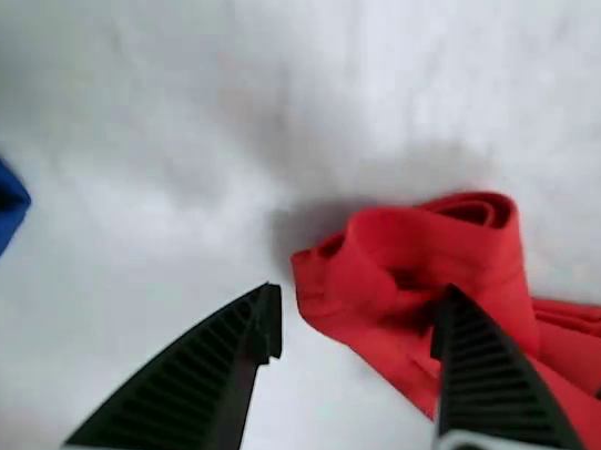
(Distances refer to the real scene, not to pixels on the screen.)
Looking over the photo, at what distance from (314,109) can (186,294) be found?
0.246 feet

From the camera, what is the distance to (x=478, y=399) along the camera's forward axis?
88mm

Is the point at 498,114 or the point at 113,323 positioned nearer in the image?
the point at 498,114

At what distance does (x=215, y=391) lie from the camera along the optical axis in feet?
0.308

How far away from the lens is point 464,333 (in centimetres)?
10.9

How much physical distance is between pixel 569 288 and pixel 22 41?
16.3cm

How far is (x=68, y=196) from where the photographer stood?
14.0 cm

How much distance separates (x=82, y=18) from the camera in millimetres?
112

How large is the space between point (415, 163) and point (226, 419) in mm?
78

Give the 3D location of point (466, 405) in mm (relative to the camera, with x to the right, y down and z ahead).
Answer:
(29, 32, 87)

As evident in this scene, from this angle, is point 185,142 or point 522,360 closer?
point 522,360

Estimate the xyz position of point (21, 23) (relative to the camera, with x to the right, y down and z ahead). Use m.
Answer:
(-0.062, -0.045, 0.113)

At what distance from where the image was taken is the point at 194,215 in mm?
143

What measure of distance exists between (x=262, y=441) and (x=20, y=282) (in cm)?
11.3

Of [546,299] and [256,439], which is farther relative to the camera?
[256,439]

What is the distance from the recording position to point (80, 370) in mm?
185

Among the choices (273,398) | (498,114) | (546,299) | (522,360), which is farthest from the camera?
(273,398)

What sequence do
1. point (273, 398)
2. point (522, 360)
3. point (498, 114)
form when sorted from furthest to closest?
1. point (273, 398)
2. point (498, 114)
3. point (522, 360)

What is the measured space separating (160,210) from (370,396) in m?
0.107

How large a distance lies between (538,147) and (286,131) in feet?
0.210

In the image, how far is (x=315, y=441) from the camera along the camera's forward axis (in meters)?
0.208

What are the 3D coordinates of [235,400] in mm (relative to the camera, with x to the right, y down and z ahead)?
(-13, 35, 101)

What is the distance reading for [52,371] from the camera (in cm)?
18.6
